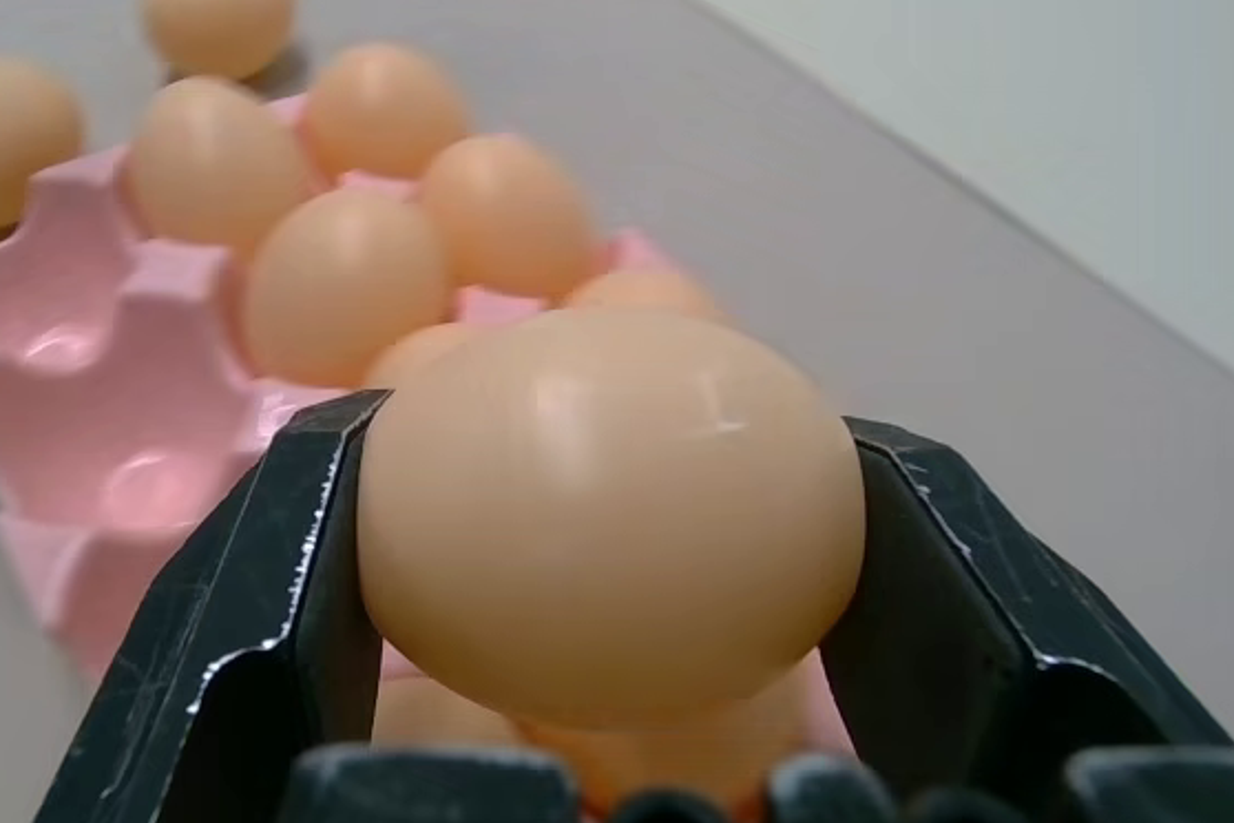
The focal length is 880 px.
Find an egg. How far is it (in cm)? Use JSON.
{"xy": [611, 509], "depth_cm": 6.9}
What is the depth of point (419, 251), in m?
0.169
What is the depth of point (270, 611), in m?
0.061
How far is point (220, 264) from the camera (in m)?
0.177
